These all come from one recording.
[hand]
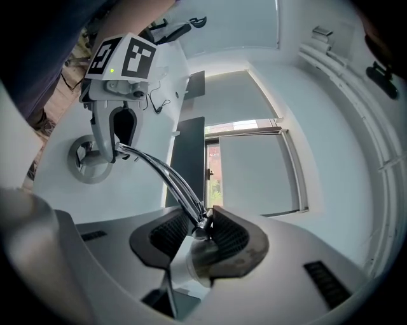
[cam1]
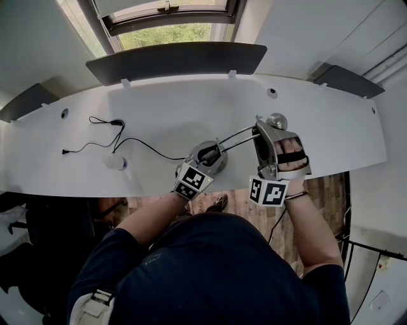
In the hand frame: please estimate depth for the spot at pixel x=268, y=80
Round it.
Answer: 82 centimeters.
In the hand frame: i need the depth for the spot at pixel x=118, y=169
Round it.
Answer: 31 centimeters.
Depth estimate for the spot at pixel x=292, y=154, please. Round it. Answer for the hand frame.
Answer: 65 centimeters.
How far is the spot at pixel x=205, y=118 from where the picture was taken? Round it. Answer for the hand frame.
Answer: 101 centimeters.
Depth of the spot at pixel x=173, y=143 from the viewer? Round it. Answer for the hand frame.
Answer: 70 centimeters.
